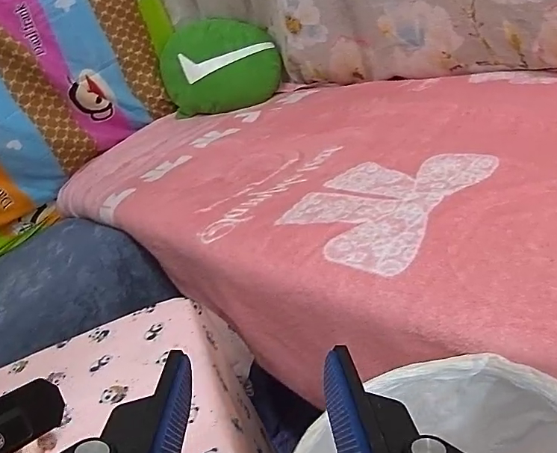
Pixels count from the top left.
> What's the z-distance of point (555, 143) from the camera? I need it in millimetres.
537 millimetres
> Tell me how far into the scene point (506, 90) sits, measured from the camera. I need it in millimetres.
752 millimetres
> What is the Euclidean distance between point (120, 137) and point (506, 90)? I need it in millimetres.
971 millimetres
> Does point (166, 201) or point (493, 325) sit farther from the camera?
Point (166, 201)
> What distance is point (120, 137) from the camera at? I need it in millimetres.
1218 millimetres
